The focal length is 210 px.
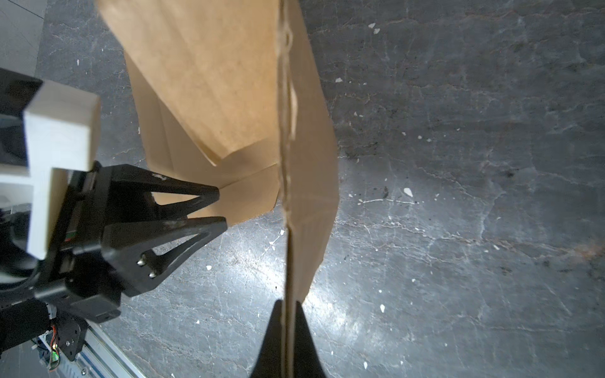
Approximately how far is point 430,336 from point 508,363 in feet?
0.17

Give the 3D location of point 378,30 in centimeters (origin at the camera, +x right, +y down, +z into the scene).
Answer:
(8.5, -14.2, 20.2)

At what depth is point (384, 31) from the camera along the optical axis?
7.87 inches

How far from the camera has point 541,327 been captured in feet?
0.53

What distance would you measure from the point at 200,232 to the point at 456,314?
22.6 cm

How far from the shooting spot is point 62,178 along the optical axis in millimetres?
117

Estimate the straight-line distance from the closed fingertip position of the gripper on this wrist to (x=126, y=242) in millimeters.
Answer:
115

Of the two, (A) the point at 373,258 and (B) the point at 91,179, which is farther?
(A) the point at 373,258

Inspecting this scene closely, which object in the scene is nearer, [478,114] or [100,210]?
[100,210]

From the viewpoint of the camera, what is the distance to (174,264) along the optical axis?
17.7 centimetres

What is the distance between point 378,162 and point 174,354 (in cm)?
35.7

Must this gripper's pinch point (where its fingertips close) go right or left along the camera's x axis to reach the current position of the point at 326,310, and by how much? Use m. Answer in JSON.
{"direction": "right", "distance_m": 0.039}

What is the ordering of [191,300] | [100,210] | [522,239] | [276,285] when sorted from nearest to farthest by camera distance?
[100,210] → [522,239] → [276,285] → [191,300]

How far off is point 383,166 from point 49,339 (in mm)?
640

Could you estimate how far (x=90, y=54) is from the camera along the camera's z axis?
0.37 meters

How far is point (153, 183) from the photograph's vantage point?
0.18 m

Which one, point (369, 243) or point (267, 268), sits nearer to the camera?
point (369, 243)

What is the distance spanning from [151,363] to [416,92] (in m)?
0.47

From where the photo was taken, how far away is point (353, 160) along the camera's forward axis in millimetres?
210

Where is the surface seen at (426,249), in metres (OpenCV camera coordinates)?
(0.121, 0.050, 0.188)

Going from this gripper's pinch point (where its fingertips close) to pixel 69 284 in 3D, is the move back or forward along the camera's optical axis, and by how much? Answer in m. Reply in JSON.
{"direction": "forward", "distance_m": 0.026}

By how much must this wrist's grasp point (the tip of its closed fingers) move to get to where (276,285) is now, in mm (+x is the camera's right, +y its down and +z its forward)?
(-14, 51, 145)

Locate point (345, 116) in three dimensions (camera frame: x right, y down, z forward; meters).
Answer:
(0.055, -0.069, 0.213)

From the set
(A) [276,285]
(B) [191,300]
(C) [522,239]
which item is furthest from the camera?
(B) [191,300]

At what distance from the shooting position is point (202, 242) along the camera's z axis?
182 millimetres

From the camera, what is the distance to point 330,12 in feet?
0.71

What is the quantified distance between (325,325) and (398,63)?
251mm
